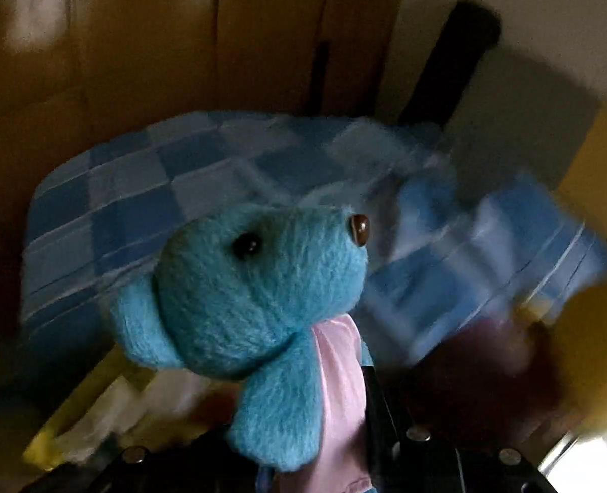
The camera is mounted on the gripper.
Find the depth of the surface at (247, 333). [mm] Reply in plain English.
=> Along the camera's viewing axis, the surface at (247, 333) is 77 mm out.
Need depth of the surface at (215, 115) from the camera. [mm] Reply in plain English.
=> From the lens, the surface at (215, 115) is about 724 mm away.
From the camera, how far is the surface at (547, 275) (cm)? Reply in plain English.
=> The surface at (547, 275) has a depth from the camera of 39.3 cm.
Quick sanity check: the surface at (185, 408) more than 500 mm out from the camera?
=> no
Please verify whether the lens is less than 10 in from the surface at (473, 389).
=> yes
